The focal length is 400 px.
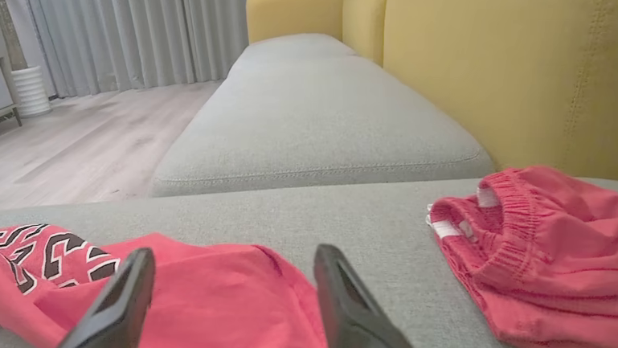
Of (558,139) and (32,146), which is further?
(32,146)

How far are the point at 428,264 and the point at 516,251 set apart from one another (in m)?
0.07

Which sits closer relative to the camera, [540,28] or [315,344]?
[315,344]

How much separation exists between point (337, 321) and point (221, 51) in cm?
379.8

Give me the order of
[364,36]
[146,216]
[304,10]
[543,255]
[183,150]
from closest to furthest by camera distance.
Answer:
[543,255] < [146,216] < [183,150] < [364,36] < [304,10]

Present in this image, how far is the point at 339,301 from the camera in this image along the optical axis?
0.09 m

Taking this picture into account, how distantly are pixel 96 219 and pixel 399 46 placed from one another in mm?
1134

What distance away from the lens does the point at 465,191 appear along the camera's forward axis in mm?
440

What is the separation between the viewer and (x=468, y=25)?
813 millimetres

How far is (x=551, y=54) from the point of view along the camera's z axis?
0.57m

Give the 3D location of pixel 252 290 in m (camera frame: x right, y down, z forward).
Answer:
(-0.032, 0.069, 0.227)

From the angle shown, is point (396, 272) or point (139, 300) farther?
point (396, 272)

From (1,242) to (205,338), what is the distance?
0.708ft

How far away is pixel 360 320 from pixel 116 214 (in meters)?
0.39

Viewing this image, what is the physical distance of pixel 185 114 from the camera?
250.1 centimetres

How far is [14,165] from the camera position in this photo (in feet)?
5.90

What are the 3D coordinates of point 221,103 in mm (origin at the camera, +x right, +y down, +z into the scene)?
(-214, -174, 978)

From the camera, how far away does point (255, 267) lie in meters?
0.25

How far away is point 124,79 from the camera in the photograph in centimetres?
366.6

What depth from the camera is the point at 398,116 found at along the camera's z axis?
0.74 m

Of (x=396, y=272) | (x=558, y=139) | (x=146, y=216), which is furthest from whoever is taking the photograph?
(x=558, y=139)

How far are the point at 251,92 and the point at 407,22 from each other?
50.4 centimetres

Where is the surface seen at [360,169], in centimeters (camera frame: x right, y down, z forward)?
(7.3, -0.6, 61.4)
